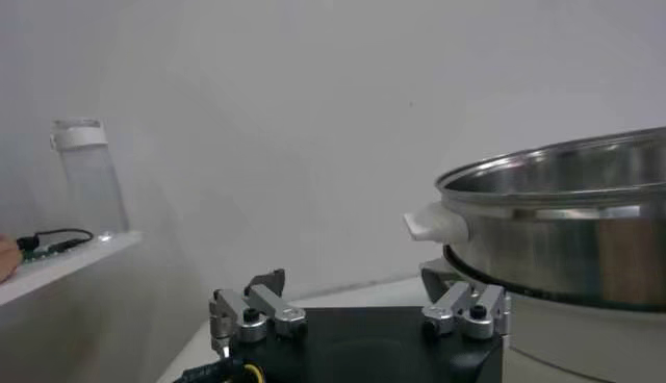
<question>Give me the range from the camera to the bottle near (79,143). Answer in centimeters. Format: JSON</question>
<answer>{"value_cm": 55}</answer>
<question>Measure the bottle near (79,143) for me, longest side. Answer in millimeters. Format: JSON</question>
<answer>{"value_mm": 193}</answer>
